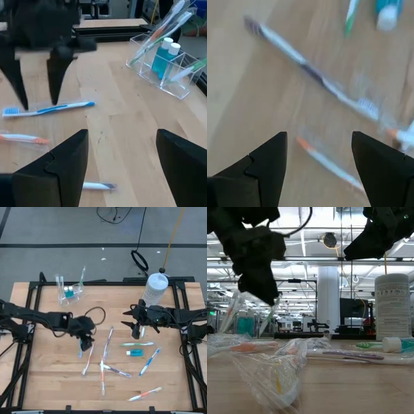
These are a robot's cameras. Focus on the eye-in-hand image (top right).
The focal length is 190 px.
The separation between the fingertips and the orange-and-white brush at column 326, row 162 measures 0.089 metres.
